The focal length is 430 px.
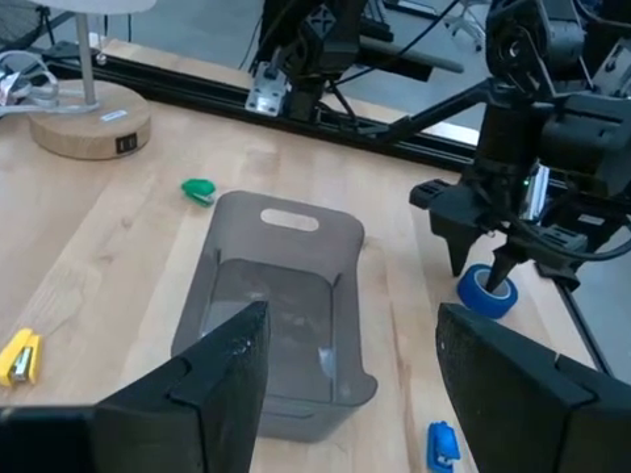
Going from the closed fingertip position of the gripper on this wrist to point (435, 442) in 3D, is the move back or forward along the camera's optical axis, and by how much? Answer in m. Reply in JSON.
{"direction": "forward", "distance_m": 0.227}

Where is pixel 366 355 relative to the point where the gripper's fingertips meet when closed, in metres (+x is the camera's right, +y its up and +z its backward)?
(0.038, -0.091, -0.288)

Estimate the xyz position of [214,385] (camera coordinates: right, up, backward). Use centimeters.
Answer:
(-1.5, -2.3, -6.5)

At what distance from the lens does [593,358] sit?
0.467 m

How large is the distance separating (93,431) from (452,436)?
1.179 ft

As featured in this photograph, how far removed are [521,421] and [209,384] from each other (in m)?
0.051

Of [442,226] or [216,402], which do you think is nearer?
[216,402]

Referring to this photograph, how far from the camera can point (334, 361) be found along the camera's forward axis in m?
0.383

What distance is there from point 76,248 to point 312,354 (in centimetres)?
24.5

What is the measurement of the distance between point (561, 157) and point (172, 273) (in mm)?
366

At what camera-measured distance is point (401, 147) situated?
2.217ft

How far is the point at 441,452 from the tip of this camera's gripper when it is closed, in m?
0.279

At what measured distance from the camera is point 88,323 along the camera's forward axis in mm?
351

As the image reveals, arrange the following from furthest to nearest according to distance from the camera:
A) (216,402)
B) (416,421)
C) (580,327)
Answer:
(580,327)
(416,421)
(216,402)

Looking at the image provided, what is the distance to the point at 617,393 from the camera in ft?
0.204

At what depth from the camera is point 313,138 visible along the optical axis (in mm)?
664

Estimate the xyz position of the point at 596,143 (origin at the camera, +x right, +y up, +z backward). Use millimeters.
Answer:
(228, 75, -346)

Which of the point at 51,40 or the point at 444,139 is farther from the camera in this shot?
the point at 51,40

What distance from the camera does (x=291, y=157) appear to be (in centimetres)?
60.9

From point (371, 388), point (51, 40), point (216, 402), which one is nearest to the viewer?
point (216, 402)

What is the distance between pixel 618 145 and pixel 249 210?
0.315 m

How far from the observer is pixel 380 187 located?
61.1cm

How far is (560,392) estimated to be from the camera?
62 millimetres

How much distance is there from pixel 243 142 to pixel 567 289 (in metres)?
0.473

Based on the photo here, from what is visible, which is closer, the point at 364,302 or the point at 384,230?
the point at 364,302

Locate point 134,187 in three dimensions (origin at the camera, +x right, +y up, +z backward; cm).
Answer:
(-20.7, 5.7, -48.5)

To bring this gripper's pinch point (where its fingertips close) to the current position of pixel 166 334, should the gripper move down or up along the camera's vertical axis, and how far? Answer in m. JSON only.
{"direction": "down", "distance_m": 0.064}
